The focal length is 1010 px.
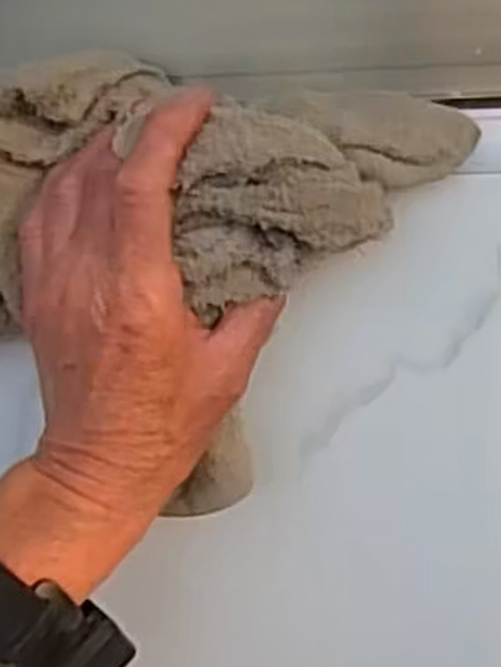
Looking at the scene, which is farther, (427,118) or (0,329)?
(0,329)

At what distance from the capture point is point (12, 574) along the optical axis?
35.5cm

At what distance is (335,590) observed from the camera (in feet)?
1.597

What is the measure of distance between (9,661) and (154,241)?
0.145m

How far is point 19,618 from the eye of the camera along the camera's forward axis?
0.348 m

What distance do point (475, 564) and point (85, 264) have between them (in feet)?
0.764

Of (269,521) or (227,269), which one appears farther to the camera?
(269,521)

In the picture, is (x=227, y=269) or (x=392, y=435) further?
(x=392, y=435)

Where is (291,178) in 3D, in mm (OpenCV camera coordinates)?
(14, -54, 348)

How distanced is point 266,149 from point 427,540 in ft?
0.702

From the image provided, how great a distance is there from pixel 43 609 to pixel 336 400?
0.151 m

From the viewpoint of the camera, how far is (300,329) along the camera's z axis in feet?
1.386

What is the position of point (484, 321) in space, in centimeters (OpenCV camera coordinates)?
(9.7, -0.5, 41.8)

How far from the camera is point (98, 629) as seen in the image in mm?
399

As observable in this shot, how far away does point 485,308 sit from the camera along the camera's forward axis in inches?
16.32

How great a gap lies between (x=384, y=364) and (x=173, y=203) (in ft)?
0.410

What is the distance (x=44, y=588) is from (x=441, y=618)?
208mm

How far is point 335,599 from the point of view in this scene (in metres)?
0.490

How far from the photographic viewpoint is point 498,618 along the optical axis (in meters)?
0.478

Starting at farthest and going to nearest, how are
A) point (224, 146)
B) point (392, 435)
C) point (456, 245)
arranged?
1. point (392, 435)
2. point (456, 245)
3. point (224, 146)

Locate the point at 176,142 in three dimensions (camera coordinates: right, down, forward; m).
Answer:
(-0.026, -0.067, 0.351)

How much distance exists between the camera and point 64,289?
0.366 meters

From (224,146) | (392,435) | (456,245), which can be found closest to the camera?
(224,146)
